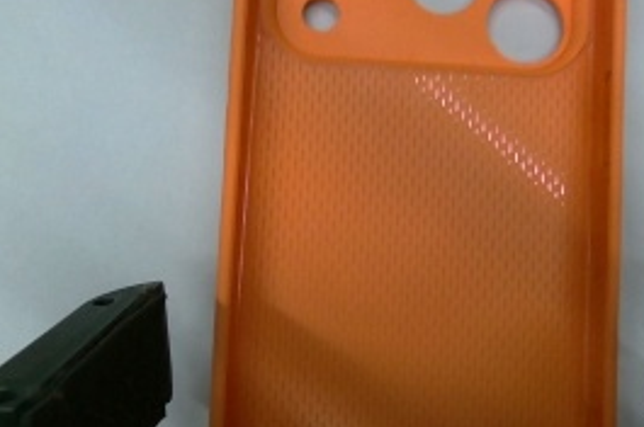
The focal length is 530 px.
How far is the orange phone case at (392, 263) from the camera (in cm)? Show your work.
Real span: about 7.8 cm
Opposite edges: (220, 260), (619, 268)
Span in pixels = sqrt((619 - 220)^2 + (268 - 260)^2) = 399 px
Distance from the camera = focal length * real span / span in pixels = 530 * 7.8 / 399 = 10.4 cm
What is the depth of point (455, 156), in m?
0.106
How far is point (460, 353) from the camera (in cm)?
10.4
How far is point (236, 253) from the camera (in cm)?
10.4
